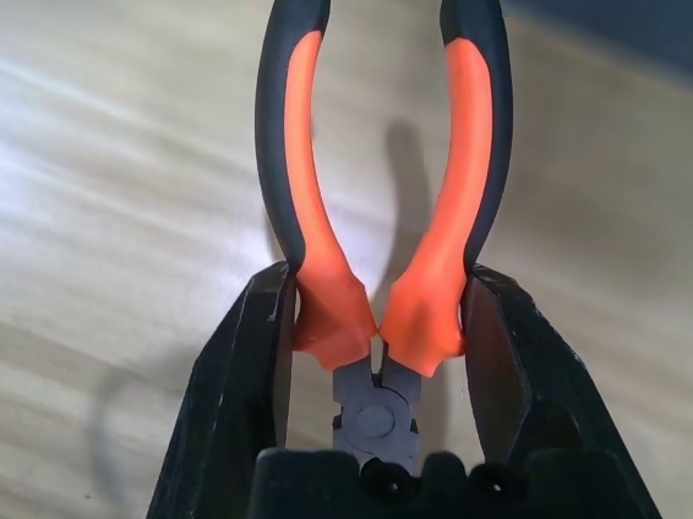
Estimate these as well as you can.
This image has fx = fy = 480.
Work out how far the spot at 520,112 is from the camera's viewpoint.

~7.3 in.

How distant is the spot at 63,26 from the spot at 520,112?

~6.9 in.

Camera-to-spot at 178,287 range?

~6.4 in.

How far is the spot at 593,50 from me, looking through this camera?

~7.6 in.

Which is nearer in depth, the spot at 221,498 or the spot at 63,26?

The spot at 221,498.

What's the camera's distance to the spot at 393,162?

~7.0 in.

